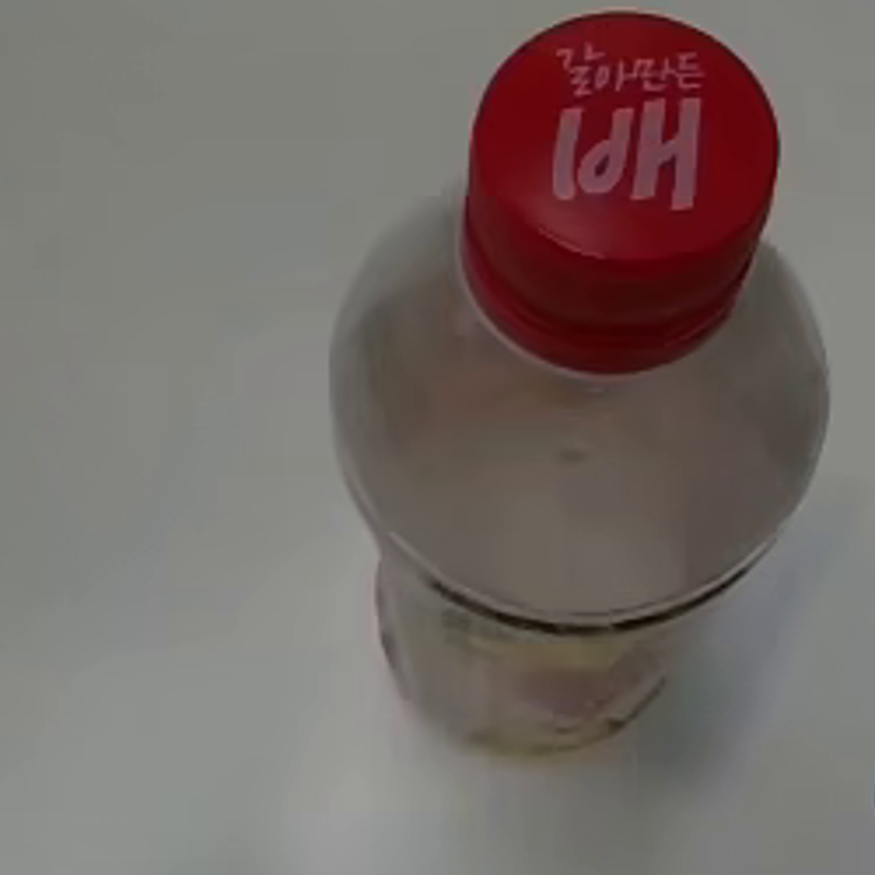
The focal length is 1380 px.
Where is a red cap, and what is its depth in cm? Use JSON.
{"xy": [596, 190], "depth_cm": 13.2}
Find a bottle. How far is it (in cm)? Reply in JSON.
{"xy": [551, 428], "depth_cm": 16.5}
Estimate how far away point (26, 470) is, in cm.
34.6
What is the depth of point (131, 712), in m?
0.322
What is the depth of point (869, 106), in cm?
36.9
